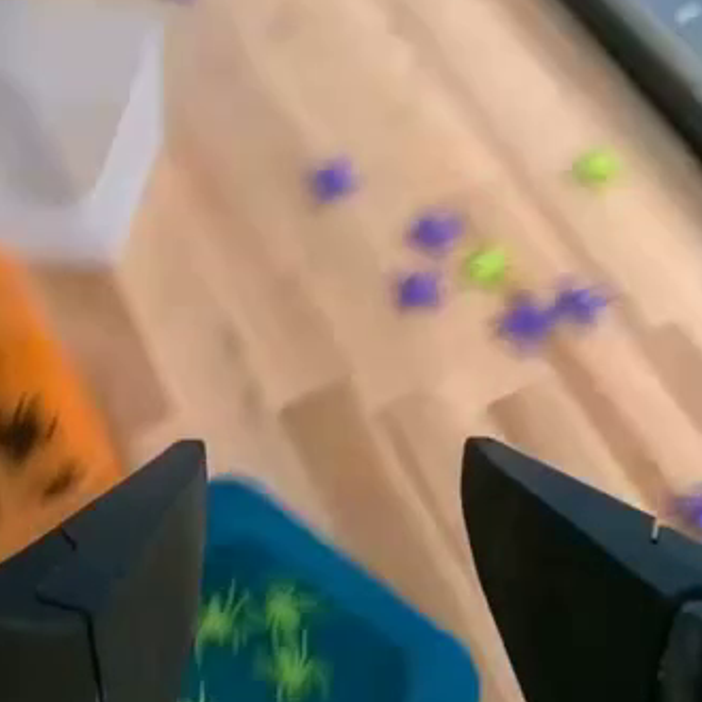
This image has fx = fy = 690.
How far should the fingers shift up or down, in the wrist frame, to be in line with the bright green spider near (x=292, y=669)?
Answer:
down 176 mm
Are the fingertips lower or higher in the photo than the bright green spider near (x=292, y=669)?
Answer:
higher
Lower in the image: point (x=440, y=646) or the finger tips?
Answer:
point (x=440, y=646)
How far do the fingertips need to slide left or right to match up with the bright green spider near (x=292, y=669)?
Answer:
left 5 mm
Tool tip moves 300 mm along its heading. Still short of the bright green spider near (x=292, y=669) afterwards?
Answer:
no
